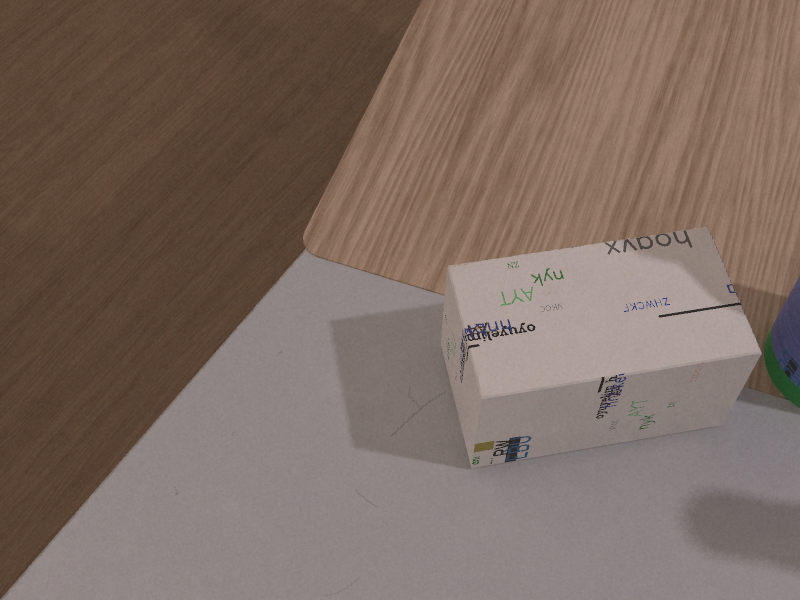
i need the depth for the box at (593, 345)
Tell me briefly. 51.2 centimeters.
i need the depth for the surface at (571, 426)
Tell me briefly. 53.9 centimeters.
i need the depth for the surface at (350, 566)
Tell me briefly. 53.1 centimeters.
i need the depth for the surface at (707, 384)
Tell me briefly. 52.9 centimeters.
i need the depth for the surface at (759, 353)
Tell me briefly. 51.2 centimeters.
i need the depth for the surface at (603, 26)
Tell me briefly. 73.2 centimeters.
